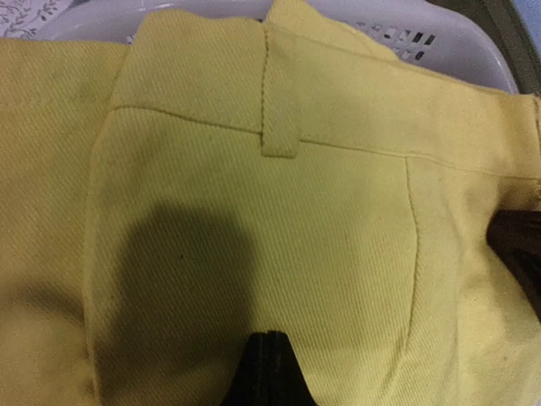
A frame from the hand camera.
From the viewpoint of this photo, the spot at (85,262) is 6.1 centimetres away.
From the viewpoint of this photo, the spot at (183,389) is 6.8 centimetres away.
From the viewpoint of this photo, the spot at (68,137) is 6.1 centimetres away.
From the viewpoint of this photo, the spot at (319,117) is 8.5 centimetres away.
From the viewpoint of this photo, the spot at (316,41) is 9.3 centimetres away.
From the viewpoint of this photo, the spot at (386,36) is 12.3 centimetres away.
The image puts the spot at (246,323) at a depth of 7.7 centimetres.
The distance from the spot at (246,323) to the spot at (183,389) is 2.8 centimetres.
